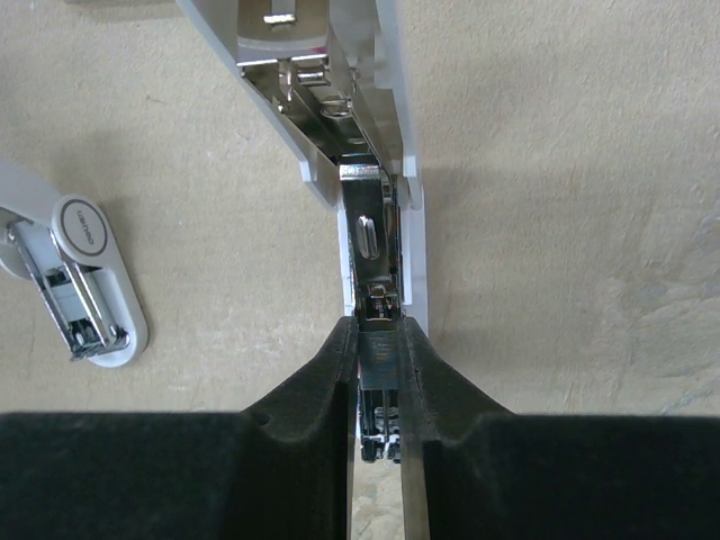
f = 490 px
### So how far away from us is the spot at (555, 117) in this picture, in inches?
6.3 inches

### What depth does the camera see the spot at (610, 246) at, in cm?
16.4 centimeters

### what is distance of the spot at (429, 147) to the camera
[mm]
167 millimeters

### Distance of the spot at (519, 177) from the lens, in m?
0.164 meters

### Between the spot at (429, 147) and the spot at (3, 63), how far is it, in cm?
15.8 centimeters

